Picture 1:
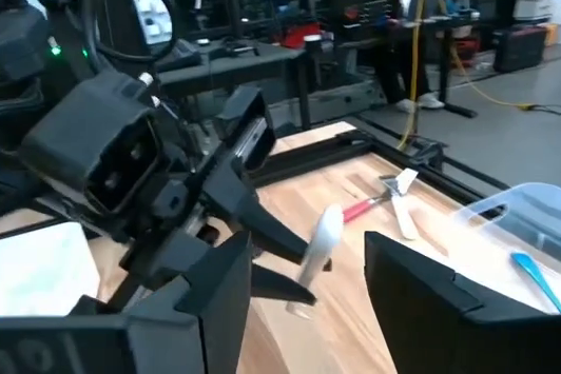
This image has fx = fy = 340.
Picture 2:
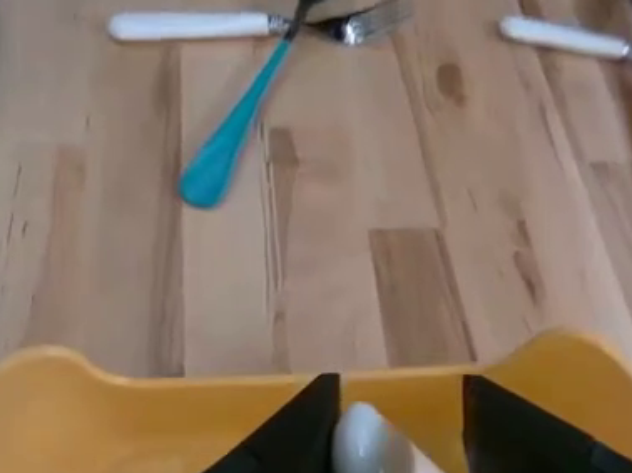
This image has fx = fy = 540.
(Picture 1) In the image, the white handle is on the right.
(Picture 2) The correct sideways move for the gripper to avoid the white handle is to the right.
